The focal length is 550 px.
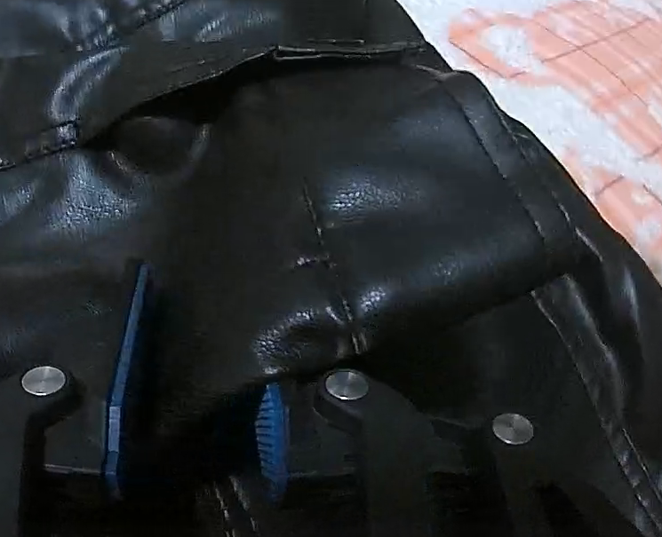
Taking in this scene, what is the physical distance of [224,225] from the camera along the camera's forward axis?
141 mm

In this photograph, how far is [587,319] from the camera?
190 millimetres

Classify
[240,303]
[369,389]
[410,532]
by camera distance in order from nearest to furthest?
[410,532] → [369,389] → [240,303]

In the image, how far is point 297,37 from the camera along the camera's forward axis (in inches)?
7.37

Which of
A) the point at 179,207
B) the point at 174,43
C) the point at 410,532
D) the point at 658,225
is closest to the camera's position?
the point at 410,532

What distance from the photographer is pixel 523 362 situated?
177mm

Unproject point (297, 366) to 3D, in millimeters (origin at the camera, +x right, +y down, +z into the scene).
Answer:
(-6, 20, 114)

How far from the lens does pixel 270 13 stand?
0.627ft

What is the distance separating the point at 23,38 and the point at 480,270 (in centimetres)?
17.0

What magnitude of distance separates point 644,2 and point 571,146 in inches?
10.09

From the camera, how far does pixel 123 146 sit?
150 millimetres

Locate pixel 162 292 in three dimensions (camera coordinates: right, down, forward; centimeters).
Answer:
(-4.1, 0.7, 13.2)

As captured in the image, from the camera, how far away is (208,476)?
0.441 ft

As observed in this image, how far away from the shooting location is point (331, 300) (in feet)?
0.393

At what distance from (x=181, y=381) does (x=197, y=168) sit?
0.067 metres

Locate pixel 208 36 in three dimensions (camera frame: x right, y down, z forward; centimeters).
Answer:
(-4.2, -8.2, 17.9)

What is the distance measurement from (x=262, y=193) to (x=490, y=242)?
0.061 meters

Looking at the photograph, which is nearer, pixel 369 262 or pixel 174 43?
pixel 369 262

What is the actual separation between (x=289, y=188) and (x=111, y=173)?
52mm

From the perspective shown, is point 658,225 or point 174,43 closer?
point 174,43

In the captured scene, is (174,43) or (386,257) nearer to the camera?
(386,257)

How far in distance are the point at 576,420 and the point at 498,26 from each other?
0.230 meters

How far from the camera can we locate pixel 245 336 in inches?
4.57
